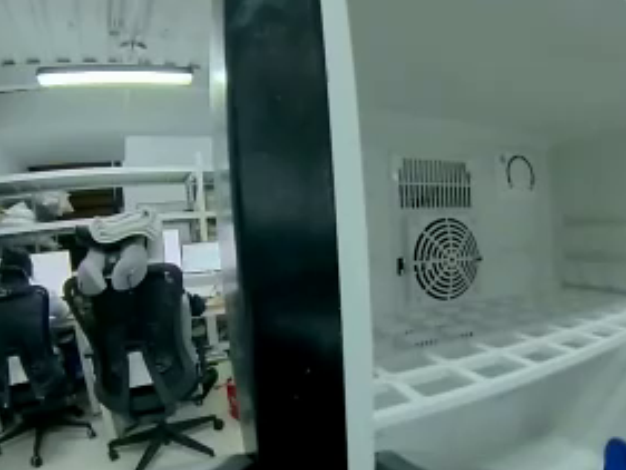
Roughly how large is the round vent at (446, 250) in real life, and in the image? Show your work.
Actual span ≈ 7.8 cm
Endpoints: (446, 219), (446, 299)
Apparent span = 299 - 219 = 80 px
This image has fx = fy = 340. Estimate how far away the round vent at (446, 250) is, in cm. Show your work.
Depth = focal length · actual span / apparent span = 340 · 7.8 / 80 = 33.1 cm
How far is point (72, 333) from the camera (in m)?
2.081
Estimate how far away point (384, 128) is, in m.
0.293
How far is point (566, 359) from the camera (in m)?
0.152
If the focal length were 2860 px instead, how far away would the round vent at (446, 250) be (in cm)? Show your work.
Depth = focal length · actual span / apparent span = 2860 · 7.8 / 80 = 278.9 cm
